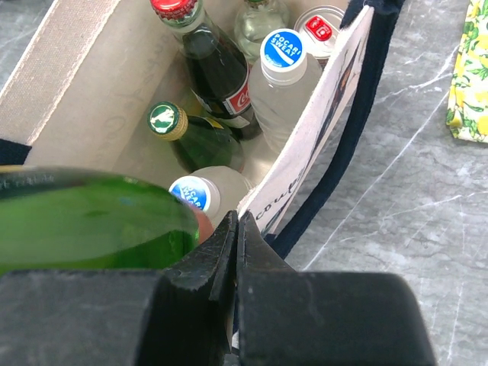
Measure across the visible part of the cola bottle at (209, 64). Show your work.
True size ≈ 4.5 cm
Edge pixels: (188, 75), (239, 51)
Size in pixels = √((239 - 188)² + (75 - 51)²) = 56 px
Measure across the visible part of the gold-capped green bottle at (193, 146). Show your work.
True size ≈ 5.5 cm
Edge pixels: (184, 168), (205, 117)
Size in pixels = √((205 - 184)² + (168 - 117)²) = 55 px
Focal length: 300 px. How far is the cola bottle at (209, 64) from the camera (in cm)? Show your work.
Distance = focal length × true size / size in pixels = 300 × 4.5 / 56 = 24.1 cm
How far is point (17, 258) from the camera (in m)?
0.08
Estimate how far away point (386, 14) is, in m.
0.13
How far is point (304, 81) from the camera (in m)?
0.21
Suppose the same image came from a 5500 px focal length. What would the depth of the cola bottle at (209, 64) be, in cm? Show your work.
Distance = focal length × true size / size in pixels = 5500 × 4.5 / 56 = 442.0 cm
